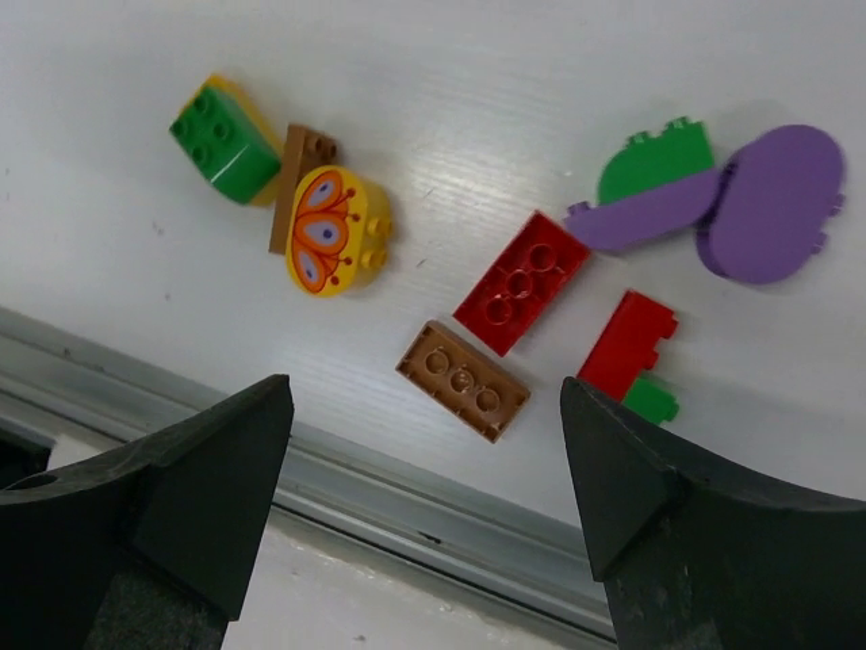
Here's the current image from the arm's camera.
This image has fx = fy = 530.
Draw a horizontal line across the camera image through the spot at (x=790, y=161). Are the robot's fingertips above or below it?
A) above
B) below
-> B
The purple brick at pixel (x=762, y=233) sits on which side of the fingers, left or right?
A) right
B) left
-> A
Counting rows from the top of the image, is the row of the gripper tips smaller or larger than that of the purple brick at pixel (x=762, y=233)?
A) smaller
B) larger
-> B
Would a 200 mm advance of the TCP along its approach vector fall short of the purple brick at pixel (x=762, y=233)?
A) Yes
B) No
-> B
